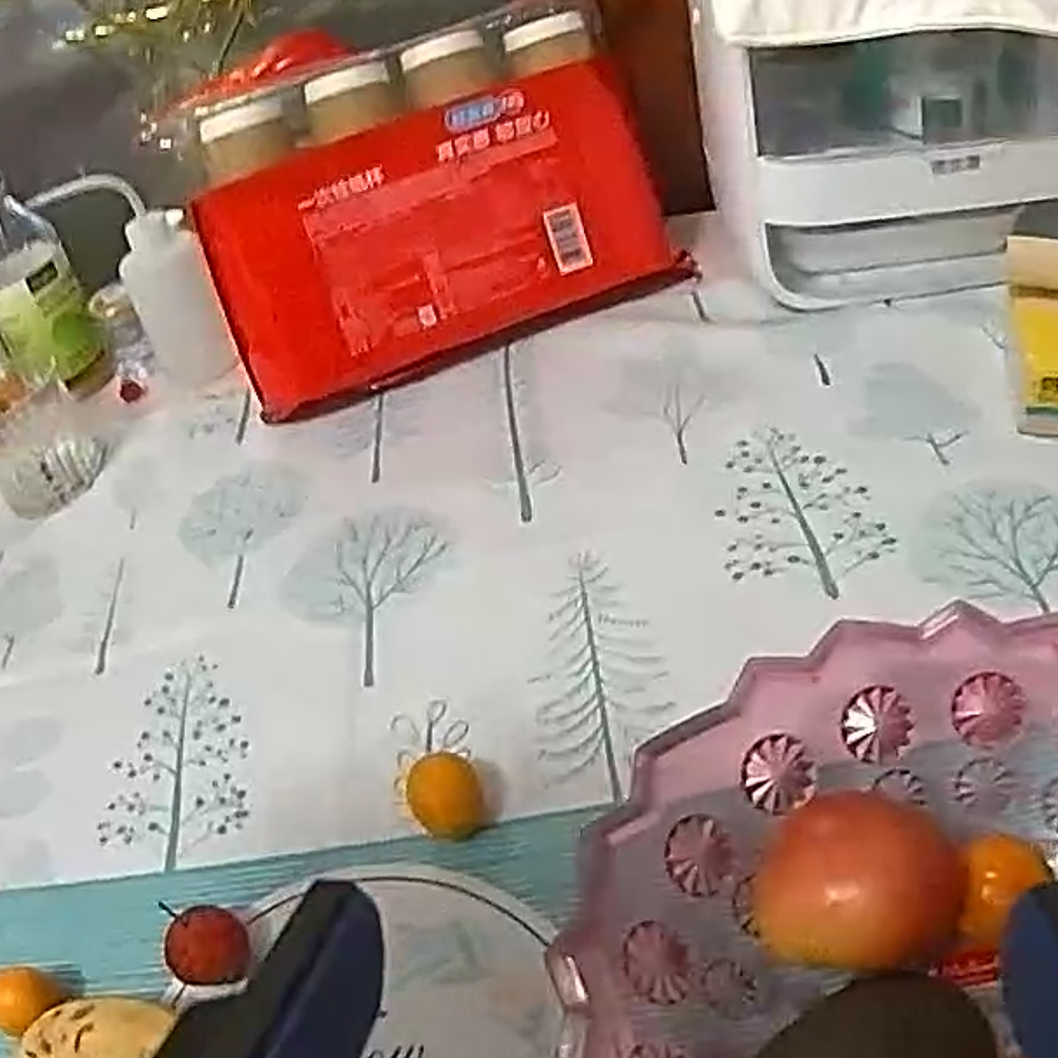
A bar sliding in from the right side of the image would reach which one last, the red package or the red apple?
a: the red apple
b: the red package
b: the red package
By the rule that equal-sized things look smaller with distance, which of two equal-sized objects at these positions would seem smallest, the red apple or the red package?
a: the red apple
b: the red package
b: the red package
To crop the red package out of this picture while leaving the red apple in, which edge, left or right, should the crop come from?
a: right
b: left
b: left
